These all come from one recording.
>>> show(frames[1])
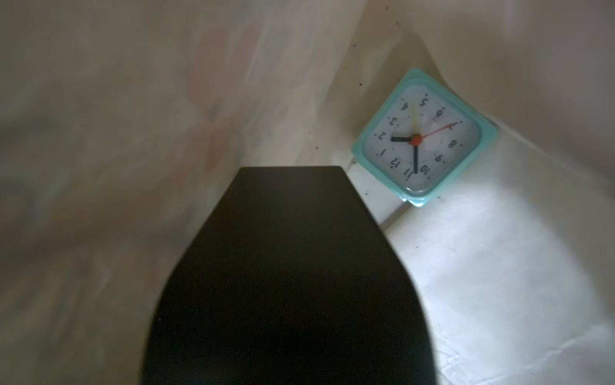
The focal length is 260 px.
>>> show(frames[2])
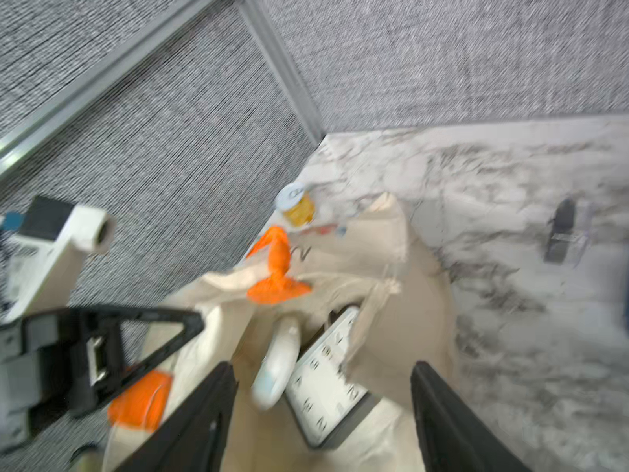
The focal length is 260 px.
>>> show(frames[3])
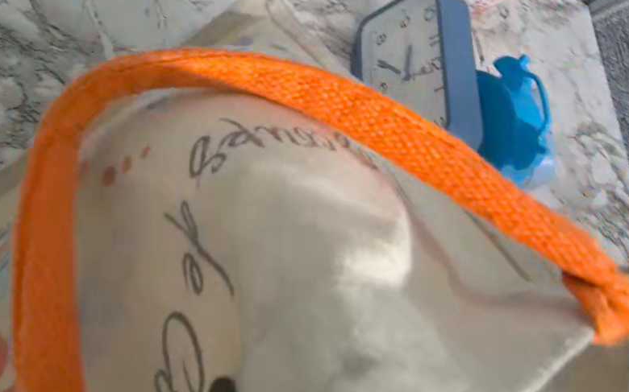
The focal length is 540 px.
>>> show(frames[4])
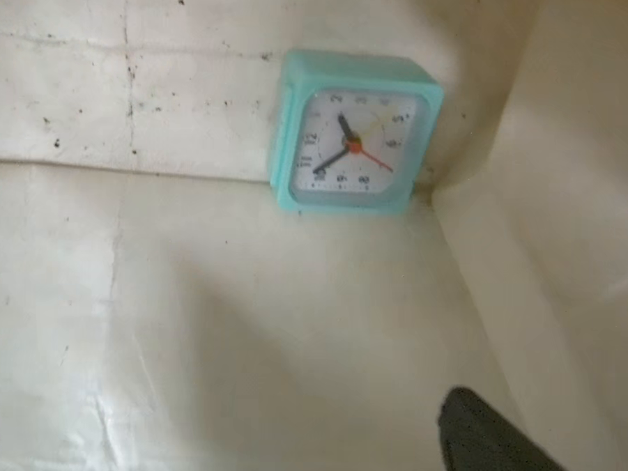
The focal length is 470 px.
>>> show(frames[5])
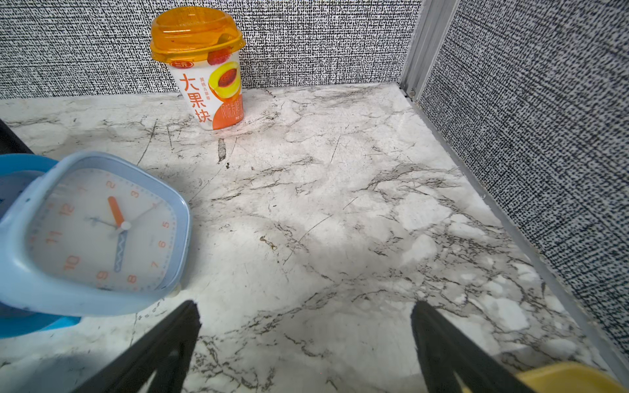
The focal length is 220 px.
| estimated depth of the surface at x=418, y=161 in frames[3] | 0.12 metres |
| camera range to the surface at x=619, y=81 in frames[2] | 0.34 metres |
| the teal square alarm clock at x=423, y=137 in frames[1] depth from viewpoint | 0.20 metres |
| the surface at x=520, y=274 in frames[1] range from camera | 0.17 metres |
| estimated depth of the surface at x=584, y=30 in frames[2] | 0.33 metres |
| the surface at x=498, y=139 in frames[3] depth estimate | 0.48 metres |
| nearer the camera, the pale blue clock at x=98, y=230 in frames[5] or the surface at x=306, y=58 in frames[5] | The pale blue clock at x=98, y=230 in frames[5] |
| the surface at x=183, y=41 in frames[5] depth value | 0.22 metres |
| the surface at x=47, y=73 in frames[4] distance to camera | 0.17 metres |
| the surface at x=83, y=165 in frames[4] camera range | 0.19 metres |
